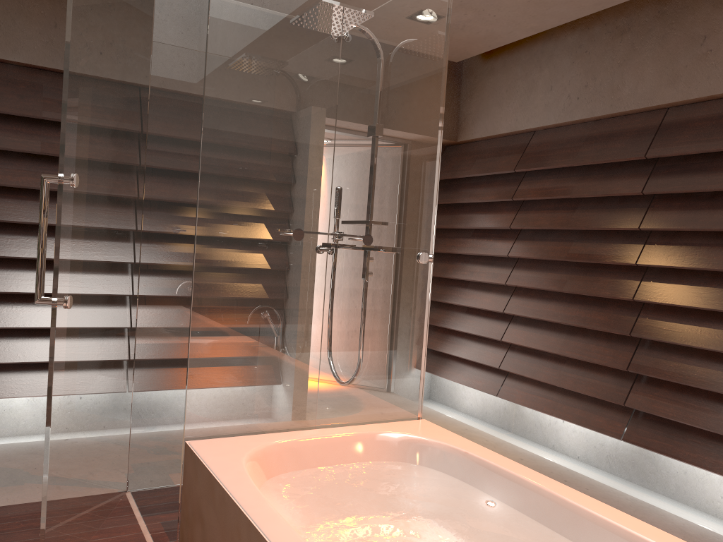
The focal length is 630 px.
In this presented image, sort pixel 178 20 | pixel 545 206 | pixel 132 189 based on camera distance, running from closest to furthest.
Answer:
pixel 132 189
pixel 178 20
pixel 545 206

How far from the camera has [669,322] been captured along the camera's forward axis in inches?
126

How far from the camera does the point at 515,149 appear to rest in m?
4.28

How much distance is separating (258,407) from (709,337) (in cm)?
221

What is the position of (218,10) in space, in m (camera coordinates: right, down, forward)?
(-0.43, -0.79, 1.90)

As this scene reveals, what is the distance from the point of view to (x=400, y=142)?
2257mm

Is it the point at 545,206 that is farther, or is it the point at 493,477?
the point at 545,206

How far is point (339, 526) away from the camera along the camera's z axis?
5.25 ft

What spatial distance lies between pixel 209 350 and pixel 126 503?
1.09 metres

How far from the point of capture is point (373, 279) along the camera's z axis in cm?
224

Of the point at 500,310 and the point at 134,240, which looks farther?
the point at 500,310

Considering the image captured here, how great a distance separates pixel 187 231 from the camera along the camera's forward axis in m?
2.78

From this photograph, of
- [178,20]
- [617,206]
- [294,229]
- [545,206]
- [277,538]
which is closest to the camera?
[277,538]

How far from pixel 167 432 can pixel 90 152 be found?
1350 mm

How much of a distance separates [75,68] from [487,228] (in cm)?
308

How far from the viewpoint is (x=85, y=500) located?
7.19 ft

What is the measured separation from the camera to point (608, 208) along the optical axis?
357cm

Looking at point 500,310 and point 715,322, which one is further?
point 500,310

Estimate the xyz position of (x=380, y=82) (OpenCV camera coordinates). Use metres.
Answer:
(0.07, -0.66, 2.20)

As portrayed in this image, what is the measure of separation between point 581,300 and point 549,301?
23 cm

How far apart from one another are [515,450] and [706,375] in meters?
1.16

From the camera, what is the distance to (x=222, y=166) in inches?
76.6

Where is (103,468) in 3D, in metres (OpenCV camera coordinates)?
(-0.98, 0.75, 2.37)
